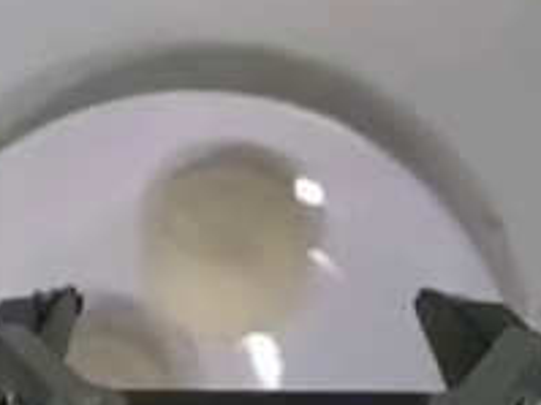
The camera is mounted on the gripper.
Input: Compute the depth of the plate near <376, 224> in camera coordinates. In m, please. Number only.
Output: 0.439
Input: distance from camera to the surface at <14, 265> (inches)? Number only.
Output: 16.0
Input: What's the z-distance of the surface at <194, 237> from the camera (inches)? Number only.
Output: 16.8
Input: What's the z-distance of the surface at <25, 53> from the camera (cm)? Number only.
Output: 40.8
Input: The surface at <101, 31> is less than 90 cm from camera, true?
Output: Yes.
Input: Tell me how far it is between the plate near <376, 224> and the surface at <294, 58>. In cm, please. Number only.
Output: 8.9
